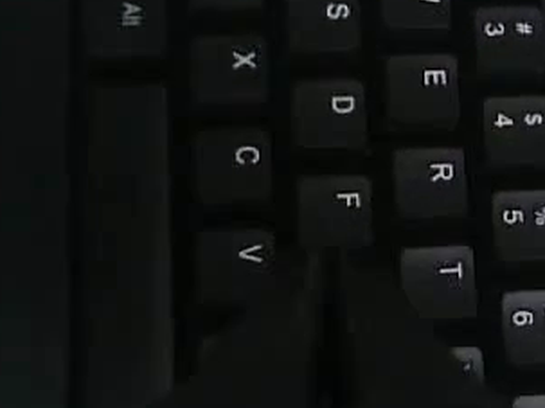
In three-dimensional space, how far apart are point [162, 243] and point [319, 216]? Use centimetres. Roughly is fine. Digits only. 3
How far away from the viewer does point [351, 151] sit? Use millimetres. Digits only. 171
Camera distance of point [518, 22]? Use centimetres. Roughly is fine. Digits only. 18
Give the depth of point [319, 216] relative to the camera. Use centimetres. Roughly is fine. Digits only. 17
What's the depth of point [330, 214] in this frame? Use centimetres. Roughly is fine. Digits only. 17
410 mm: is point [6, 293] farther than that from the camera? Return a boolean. false
